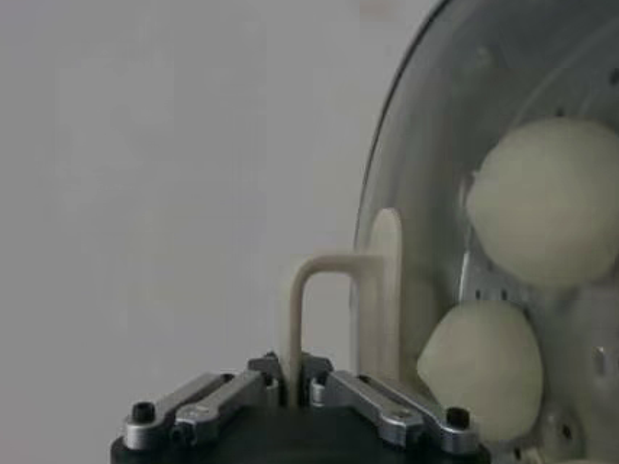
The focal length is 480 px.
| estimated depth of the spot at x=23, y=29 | 49 centimetres |
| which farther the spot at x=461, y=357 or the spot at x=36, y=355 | the spot at x=36, y=355 |
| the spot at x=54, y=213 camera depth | 52 centimetres |
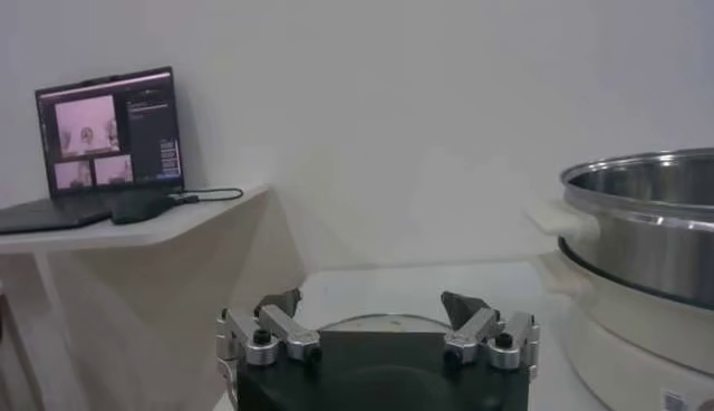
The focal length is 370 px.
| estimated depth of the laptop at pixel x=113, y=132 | 80 centimetres |
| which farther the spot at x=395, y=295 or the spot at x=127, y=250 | the spot at x=127, y=250 |
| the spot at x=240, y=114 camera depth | 78 centimetres |
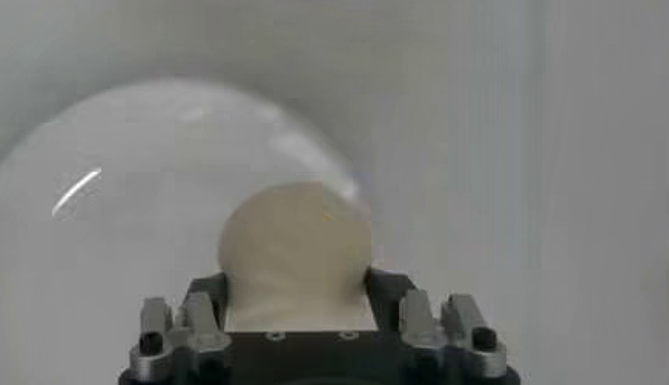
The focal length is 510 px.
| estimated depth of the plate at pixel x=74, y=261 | 35 centimetres |
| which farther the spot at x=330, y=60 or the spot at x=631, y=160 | the spot at x=631, y=160 |
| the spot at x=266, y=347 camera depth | 16 centimetres |
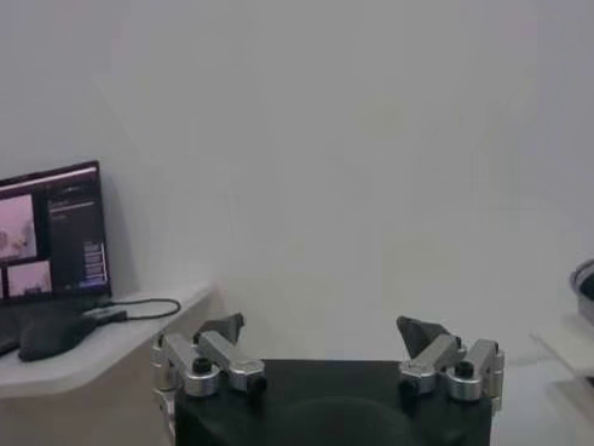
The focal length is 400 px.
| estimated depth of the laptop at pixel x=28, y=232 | 77 centimetres |
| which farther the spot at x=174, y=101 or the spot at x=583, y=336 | the spot at x=174, y=101 |
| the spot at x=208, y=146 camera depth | 73 centimetres |
